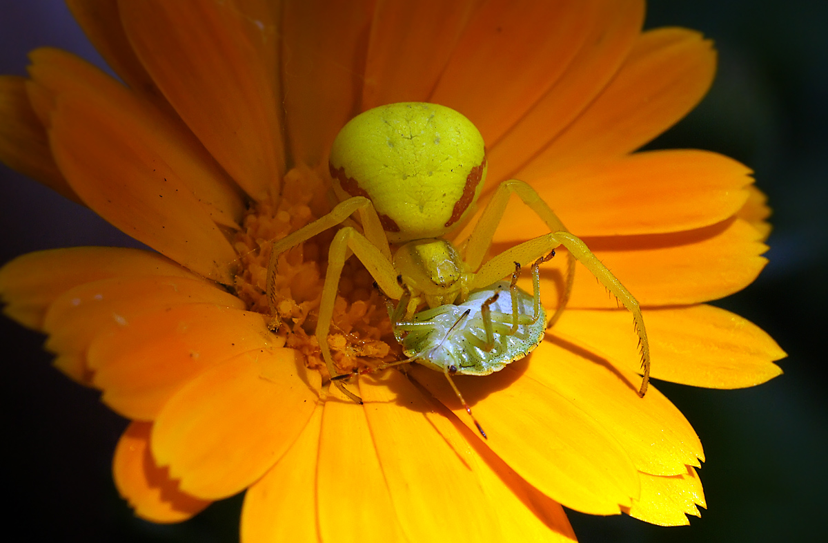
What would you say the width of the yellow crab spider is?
0.014m
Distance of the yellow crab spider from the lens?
0.037m
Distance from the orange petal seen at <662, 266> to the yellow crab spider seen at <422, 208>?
0.012m
